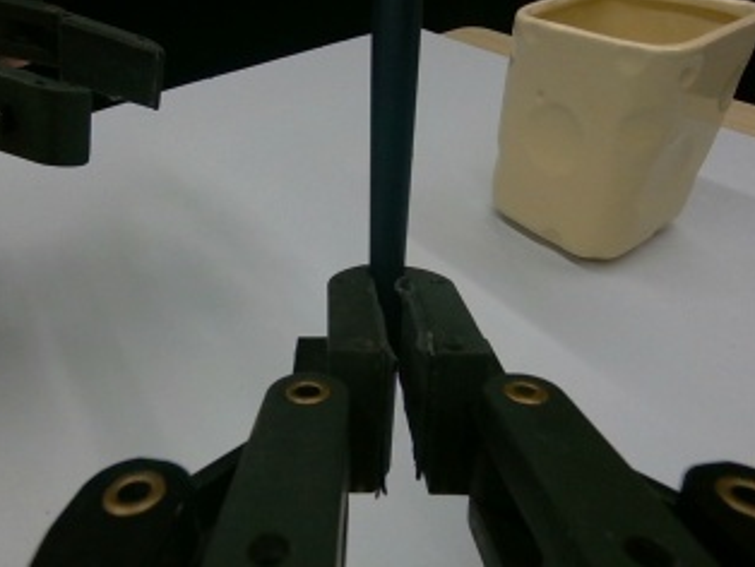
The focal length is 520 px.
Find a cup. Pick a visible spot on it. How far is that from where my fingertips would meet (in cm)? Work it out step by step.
Where the fingertips would meet: at (381, 308), depth ≈ 11.2 cm
Cup: at (628, 56), depth ≈ 19.5 cm
Ahead = object depth − fingertip depth = 19.5 − 11.2 = 8.3 cm
Right of the fingertips ≈ 10.0 cm
Down from the fingertips ≈ -9.0 cm
Straight-line distance = √(ahead² + right² + down²) = √(8.3² + 10.0² + (-9.0)²) = 15.8 cm
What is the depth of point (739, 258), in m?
0.261
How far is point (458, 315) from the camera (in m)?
0.076
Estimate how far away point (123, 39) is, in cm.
18.5
